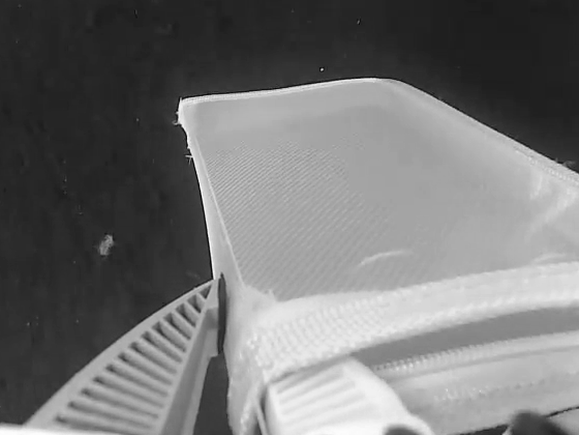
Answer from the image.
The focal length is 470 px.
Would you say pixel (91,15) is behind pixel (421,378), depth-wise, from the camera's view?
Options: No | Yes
Yes
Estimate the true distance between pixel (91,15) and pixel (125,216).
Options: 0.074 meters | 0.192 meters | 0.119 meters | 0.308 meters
0.119 meters
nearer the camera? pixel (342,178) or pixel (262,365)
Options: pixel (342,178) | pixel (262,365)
pixel (262,365)
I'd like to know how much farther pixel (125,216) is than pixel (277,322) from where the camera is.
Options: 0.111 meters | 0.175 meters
0.175 meters
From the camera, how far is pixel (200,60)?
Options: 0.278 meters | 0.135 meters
0.278 meters
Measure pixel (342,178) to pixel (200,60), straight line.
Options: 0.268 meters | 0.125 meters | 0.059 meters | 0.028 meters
0.125 meters
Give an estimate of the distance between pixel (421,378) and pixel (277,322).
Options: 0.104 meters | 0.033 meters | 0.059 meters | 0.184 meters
0.033 meters
